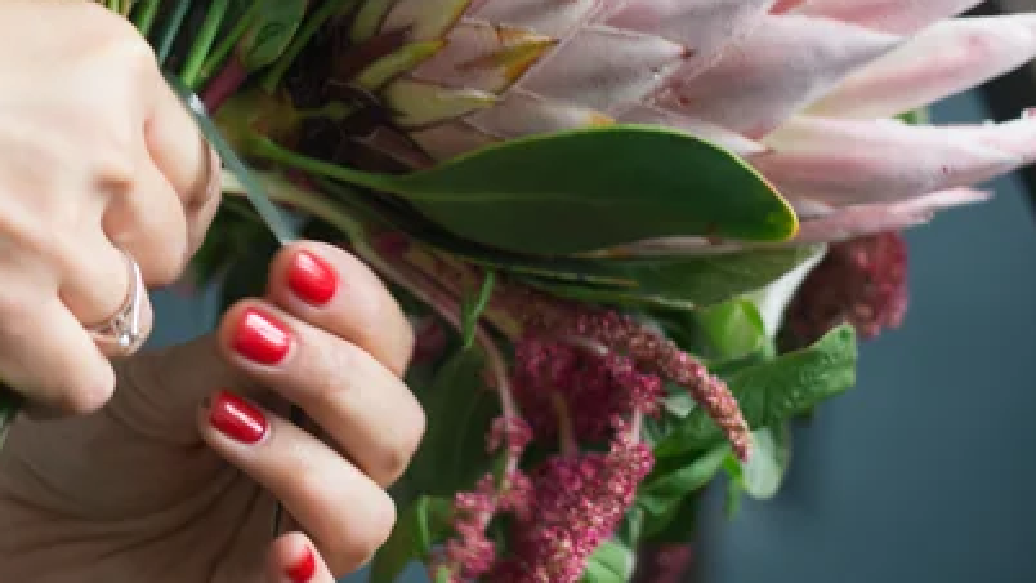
Prompt: Tell me how far into the scene the green leaf at <594, 194> sits, measured from the camera. [mm] Write numbers in words.
Response: Four hundred seventy-one millimetres.

Prompt: How far does the silver ring at <127, 316> sit from the pink petal at <898, 156>? [mm] Write numbers in words.
Response: One hundred forty-three millimetres.

Prompt: Please estimate the real-world length of the silver ring, taking its longest visible dimension. [mm] Write numbers in words.
Response: Eighteen millimetres.

